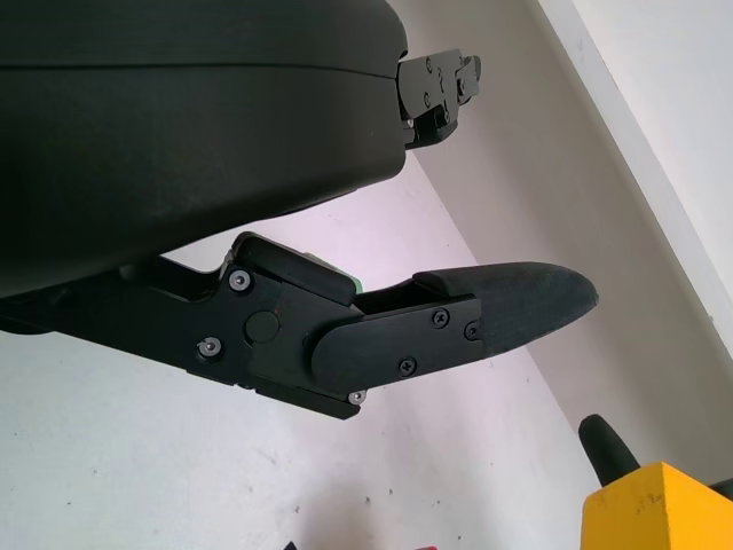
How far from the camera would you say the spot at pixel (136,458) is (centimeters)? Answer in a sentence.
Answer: From where the picture was taken, the spot at pixel (136,458) is about 16 centimetres away.
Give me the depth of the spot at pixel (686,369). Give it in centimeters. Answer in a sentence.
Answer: The picture puts the spot at pixel (686,369) at a depth of 58 centimetres.
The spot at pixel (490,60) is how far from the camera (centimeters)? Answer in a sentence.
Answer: The picture puts the spot at pixel (490,60) at a depth of 55 centimetres.
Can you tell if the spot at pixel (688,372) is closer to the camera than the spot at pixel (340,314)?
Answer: no
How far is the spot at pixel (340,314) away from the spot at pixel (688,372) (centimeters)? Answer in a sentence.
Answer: Between the spot at pixel (340,314) and the spot at pixel (688,372), the distance is 66 centimetres.
